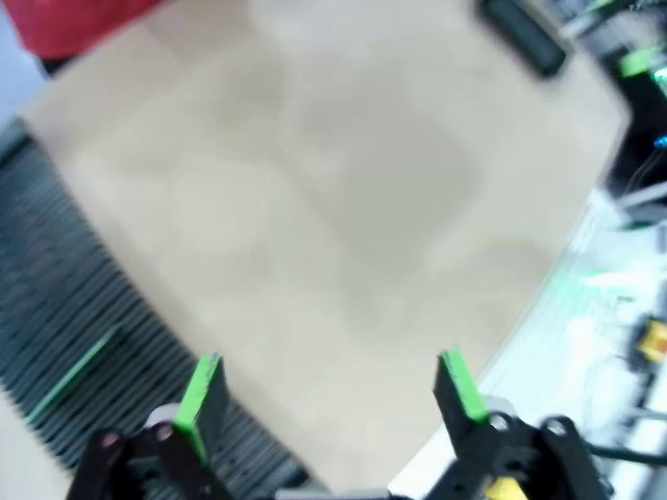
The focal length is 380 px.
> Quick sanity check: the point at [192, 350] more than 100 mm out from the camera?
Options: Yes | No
Yes
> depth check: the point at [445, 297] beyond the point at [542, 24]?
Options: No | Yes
No
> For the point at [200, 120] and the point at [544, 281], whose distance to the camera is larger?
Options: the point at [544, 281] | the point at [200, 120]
the point at [544, 281]
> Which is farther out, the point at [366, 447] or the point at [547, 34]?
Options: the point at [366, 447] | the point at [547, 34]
the point at [547, 34]
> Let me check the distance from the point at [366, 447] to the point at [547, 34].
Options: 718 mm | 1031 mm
718 mm
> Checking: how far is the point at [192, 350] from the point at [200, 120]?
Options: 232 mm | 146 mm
232 mm
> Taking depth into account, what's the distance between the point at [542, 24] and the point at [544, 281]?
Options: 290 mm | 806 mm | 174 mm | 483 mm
483 mm
